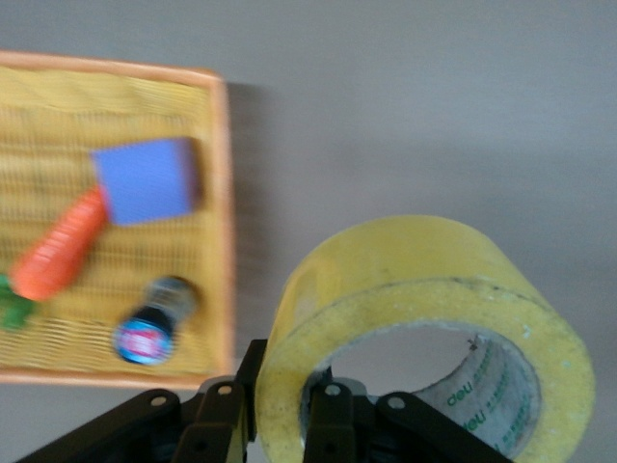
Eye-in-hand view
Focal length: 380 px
Does nudging the tape toward the left edge of the picture mean closing in on the blue block seen at [145, 180] sideways?
A) no
B) yes
Answer: B) yes
If someone looked at this image through the back of the sheet, on which side of the small dark bottle seen at [154, 323] would they see the tape, right or left?
A) left
B) right
Answer: A) left
Suppose a person claims the blue block seen at [145, 180] is farther from the lens than the tape. Is that person right or wrong?
A) wrong
B) right
Answer: B) right
To slip past the small dark bottle seen at [154, 323] without contact, should the gripper travel along the right or left part of the frame?
A) left
B) right
Answer: B) right
With a depth crop keeping only points farther than some threshold, which of the tape or the small dark bottle seen at [154, 323] could be kept while the other is removed?
A) the small dark bottle
B) the tape
Answer: A) the small dark bottle
